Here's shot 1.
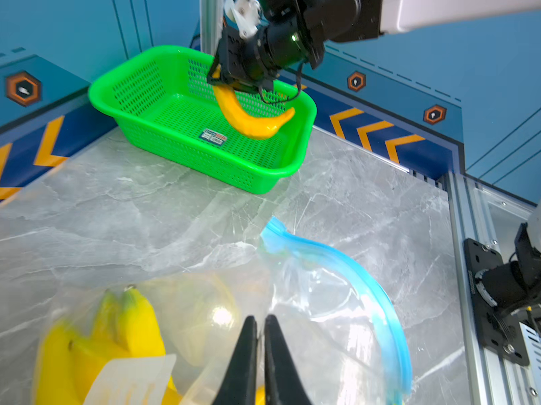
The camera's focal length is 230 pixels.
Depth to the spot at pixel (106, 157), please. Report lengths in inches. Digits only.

15.8

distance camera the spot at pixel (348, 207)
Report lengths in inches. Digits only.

18.4

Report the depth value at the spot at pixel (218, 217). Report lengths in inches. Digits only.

15.2

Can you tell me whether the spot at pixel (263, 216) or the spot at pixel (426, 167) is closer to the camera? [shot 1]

spot at pixel (263, 216)

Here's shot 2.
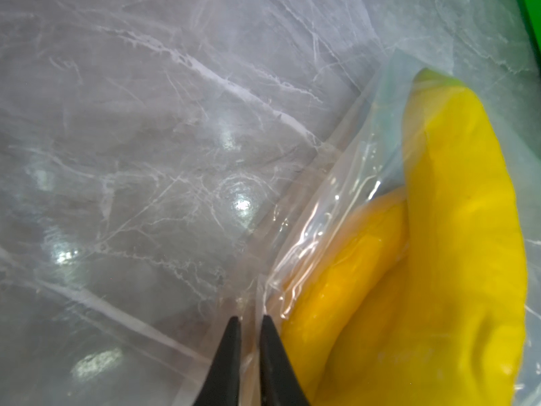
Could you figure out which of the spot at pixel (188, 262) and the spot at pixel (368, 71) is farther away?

spot at pixel (368, 71)

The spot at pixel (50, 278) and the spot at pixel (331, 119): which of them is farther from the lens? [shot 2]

spot at pixel (331, 119)

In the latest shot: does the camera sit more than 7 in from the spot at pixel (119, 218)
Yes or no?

No.

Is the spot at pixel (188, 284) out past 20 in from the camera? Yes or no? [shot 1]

No.

